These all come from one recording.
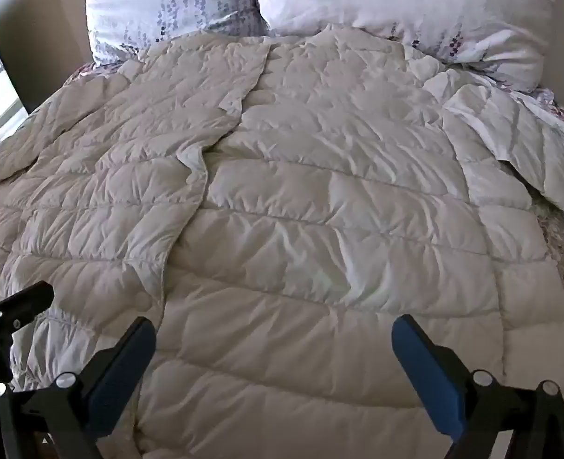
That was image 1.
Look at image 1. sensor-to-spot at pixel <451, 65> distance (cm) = 31
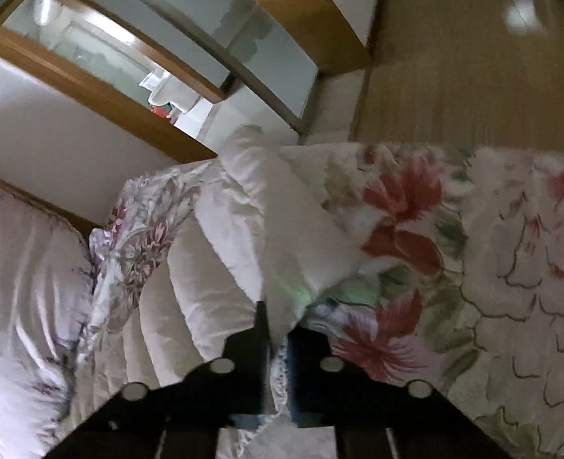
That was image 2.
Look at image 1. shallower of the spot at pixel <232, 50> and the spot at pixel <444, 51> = spot at pixel <444, 51>
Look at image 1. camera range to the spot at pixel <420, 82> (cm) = 33
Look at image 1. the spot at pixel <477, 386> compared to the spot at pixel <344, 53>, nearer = spot at pixel <477, 386>
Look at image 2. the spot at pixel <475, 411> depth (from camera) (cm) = 9
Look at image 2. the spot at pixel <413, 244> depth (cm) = 14
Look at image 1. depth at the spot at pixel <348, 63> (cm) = 35
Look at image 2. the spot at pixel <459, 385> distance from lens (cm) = 10
